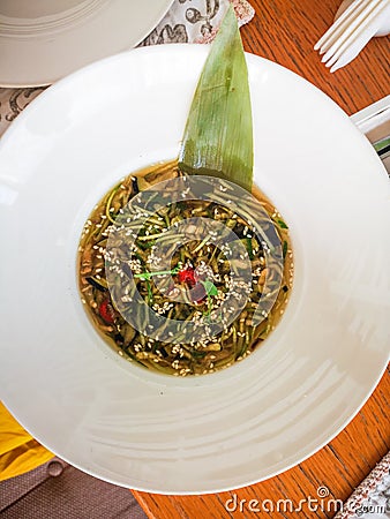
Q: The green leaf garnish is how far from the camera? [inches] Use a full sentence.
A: The camera is separated from the green leaf garnish by 24.3 in.
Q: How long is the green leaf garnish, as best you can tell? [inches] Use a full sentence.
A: The estimate for the length of the green leaf garnish is 4.3 in.
